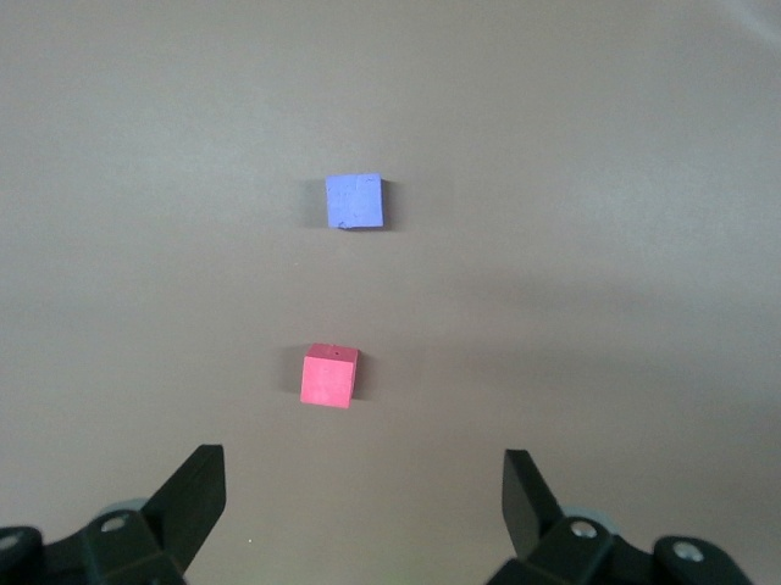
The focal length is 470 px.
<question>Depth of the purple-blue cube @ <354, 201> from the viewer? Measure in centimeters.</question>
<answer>53.7 cm or so.</answer>
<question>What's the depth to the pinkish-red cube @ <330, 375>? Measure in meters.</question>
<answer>Approximately 0.572 m.</answer>
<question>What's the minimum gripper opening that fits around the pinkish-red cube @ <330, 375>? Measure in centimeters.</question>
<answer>Maybe 6.6 cm.</answer>
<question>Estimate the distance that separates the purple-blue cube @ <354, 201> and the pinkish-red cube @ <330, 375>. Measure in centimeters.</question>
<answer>Close to 20.9 cm.</answer>
